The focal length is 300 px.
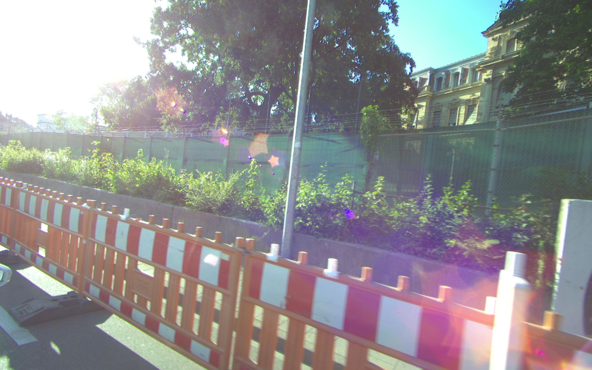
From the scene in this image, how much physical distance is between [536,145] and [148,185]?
27.7ft

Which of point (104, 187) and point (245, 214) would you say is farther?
point (104, 187)

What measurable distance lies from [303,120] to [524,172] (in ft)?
12.6

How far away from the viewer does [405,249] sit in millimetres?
4510

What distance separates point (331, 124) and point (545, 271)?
5070 mm

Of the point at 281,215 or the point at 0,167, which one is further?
the point at 0,167

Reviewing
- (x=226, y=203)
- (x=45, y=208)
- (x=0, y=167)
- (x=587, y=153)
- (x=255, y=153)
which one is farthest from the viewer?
(x=0, y=167)

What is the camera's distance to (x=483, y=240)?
13.9 ft

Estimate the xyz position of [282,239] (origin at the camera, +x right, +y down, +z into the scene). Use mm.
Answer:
(-269, 780, 5372)

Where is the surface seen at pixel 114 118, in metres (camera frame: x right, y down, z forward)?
(-38.43, -15.15, 64.09)

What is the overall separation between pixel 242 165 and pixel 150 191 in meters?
2.64

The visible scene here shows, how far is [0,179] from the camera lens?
13351mm

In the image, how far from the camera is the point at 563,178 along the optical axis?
491 cm

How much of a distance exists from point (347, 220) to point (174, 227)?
13.4ft

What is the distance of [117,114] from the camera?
57800 millimetres

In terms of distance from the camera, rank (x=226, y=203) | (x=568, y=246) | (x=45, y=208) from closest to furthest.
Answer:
(x=568, y=246) < (x=45, y=208) < (x=226, y=203)

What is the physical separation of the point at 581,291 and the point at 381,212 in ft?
8.38

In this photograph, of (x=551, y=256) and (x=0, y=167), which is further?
(x=0, y=167)

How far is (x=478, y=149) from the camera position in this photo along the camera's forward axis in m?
5.66

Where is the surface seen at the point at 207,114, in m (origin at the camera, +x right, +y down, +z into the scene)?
(-7.21, -6.06, 24.26)

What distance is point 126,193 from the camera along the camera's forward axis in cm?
830

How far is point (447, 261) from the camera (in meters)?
4.18

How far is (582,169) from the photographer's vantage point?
478 centimetres
